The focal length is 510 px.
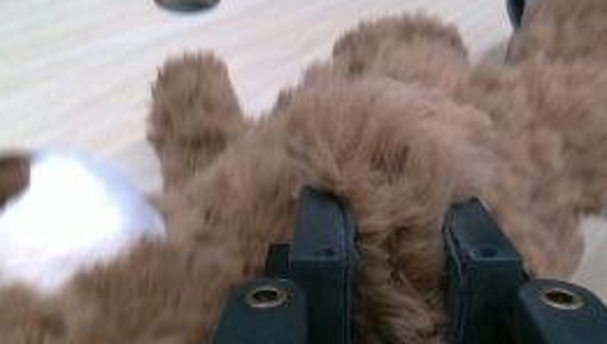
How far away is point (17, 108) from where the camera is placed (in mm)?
301

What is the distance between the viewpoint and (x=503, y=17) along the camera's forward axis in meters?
0.42

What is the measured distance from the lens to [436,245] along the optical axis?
8.7 cm

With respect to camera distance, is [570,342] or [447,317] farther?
[447,317]

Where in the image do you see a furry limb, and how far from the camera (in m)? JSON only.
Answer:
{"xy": [394, 135], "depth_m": 0.095}

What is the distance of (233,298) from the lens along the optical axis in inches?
2.82

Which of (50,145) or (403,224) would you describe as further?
(50,145)

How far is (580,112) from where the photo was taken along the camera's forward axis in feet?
0.49

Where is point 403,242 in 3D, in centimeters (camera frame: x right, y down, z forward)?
(1.8, 1.3, 9.0)

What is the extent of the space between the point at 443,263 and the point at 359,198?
0.75 inches

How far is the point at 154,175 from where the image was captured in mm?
275

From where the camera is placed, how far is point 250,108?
31.7 cm

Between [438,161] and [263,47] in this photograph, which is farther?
[263,47]

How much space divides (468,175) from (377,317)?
3.2 centimetres

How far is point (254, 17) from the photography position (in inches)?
15.06

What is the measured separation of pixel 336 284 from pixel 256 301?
0.043 ft

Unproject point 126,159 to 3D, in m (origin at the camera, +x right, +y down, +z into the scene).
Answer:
(-0.095, -0.007, 0.281)

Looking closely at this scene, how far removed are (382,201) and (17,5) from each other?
369 millimetres

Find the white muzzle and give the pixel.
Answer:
(43, 219)
